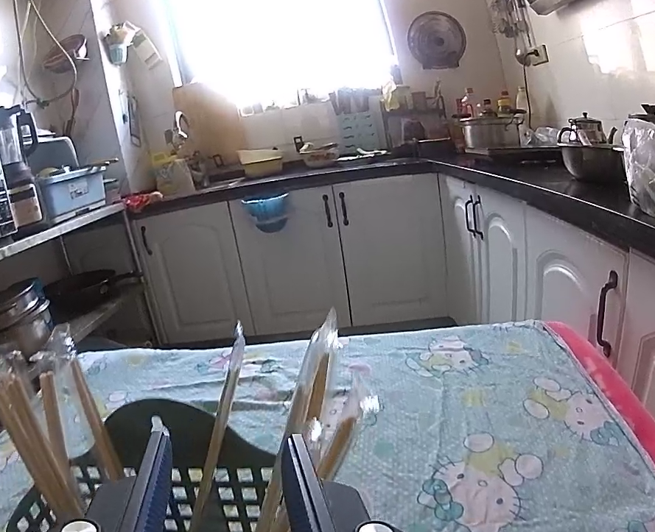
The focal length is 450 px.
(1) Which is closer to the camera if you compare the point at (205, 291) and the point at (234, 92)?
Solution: the point at (205, 291)
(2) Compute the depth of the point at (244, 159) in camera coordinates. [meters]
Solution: around 2.0 m
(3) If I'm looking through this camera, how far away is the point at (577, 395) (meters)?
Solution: around 0.4 m
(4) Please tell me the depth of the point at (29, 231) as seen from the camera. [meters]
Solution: around 1.1 m
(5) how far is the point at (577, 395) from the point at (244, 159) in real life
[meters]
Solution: around 1.8 m
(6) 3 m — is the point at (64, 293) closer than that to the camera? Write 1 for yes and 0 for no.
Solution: 1
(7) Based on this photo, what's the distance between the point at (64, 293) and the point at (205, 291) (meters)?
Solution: around 0.6 m
